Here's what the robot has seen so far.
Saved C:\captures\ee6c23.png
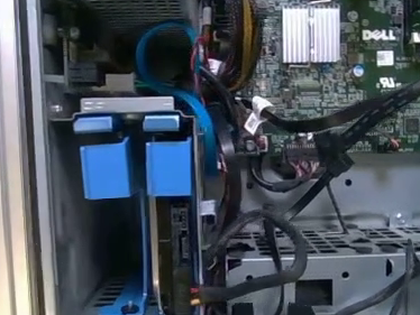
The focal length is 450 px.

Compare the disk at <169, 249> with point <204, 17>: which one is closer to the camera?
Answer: Should be the disk at <169, 249>.
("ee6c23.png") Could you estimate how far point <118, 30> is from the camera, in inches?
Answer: Roughly 11.1 inches from the viewpoint.
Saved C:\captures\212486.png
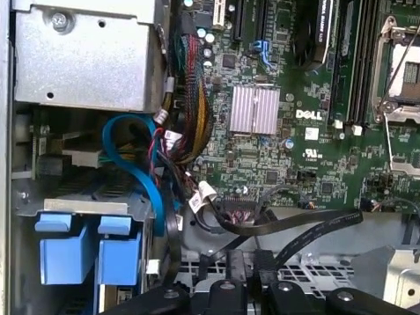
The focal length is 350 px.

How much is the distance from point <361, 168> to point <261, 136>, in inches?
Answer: Around 4.3 inches.
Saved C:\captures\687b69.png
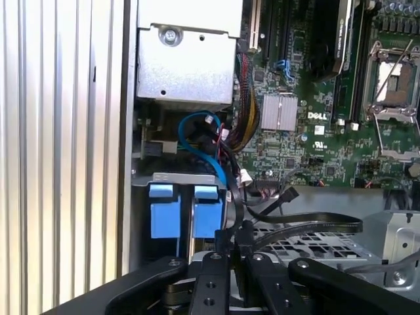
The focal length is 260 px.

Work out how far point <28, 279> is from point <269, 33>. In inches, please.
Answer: Best guess: 17.0 inches.
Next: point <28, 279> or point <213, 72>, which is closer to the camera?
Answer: That's point <213, 72>.
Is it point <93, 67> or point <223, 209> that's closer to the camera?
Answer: The closer one is point <223, 209>.
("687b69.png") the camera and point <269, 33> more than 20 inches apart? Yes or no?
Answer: No.
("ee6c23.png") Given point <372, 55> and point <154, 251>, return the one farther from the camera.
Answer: Point <372, 55> is deeper.
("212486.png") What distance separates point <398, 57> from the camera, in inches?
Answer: Somewhere near 13.0 inches.
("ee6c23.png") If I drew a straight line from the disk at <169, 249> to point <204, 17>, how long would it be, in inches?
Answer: Around 7.8 inches, point to point.
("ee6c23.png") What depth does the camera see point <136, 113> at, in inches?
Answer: The depth is 8.5 inches.
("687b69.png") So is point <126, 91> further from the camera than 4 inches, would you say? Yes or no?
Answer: Yes.
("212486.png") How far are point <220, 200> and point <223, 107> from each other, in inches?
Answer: Approximately 3.4 inches.
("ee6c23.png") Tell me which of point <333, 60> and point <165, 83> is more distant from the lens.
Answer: My answer is point <333, 60>.
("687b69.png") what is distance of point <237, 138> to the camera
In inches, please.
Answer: I'd estimate 10.3 inches.
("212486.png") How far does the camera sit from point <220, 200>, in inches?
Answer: The depth is 13.1 inches.
